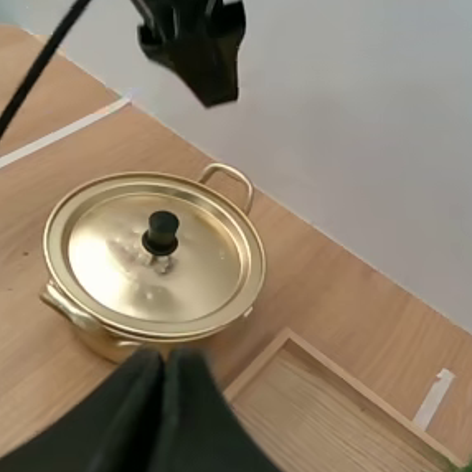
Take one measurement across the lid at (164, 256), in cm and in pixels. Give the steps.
Actual size ≈ 16.5 cm
Edges: (47, 256), (263, 256)
Apparent size = 263 - 47 = 216 px
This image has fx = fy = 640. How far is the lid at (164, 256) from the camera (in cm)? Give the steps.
Depth = focal length × actual size / apparent size = 640 × 16.5 / 216 = 48.9 cm
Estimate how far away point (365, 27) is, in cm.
52.8
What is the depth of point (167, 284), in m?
0.470
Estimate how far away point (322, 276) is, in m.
0.615
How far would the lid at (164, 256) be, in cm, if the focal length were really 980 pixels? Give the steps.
Depth = focal length × actual size / apparent size = 980 × 16.5 / 216 = 74.9 cm
